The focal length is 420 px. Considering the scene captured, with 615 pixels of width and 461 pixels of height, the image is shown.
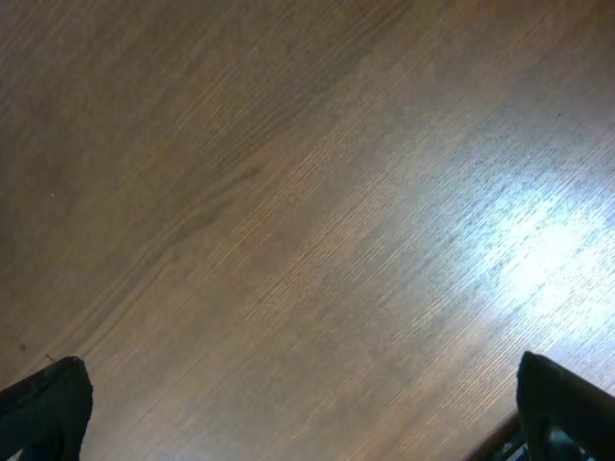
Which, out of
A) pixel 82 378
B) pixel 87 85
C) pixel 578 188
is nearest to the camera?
pixel 82 378

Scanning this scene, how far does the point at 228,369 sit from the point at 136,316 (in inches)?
3.48

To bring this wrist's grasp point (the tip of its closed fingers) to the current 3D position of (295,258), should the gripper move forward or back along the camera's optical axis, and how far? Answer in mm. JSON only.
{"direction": "forward", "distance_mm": 244}

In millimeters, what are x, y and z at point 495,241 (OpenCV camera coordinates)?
(155, 9, 350)

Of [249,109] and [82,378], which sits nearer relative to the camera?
[82,378]

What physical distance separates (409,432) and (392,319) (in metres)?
0.11

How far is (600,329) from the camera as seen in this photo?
1.208 feet

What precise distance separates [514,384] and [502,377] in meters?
0.01

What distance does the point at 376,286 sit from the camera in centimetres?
34.8

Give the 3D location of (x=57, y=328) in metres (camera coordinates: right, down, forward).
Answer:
(-0.207, 0.081, 0.332)

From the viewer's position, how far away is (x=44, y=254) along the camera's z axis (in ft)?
1.06

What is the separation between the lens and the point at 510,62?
12.95 inches

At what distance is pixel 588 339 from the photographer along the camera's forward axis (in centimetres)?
36.9

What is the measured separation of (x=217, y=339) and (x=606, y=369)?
34.0 centimetres

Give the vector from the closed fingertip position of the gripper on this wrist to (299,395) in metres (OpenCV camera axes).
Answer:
(-0.003, 0.107, 0.262)

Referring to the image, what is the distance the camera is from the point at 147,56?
1.009 ft

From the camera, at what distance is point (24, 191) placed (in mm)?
315

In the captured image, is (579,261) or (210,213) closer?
(210,213)

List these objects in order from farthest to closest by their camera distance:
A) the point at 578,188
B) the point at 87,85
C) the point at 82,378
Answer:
the point at 578,188 → the point at 87,85 → the point at 82,378

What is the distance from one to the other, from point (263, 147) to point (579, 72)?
256 mm

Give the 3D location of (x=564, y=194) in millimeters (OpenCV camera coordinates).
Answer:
(210, -30, 348)

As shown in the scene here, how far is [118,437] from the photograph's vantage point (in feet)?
1.15

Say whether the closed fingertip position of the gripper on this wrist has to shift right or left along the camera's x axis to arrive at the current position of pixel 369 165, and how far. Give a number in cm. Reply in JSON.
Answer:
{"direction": "right", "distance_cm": 5.4}

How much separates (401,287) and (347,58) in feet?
0.62

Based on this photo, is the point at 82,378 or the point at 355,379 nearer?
the point at 82,378

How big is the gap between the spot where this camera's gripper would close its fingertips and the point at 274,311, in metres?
0.25

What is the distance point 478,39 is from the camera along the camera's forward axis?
0.33 metres
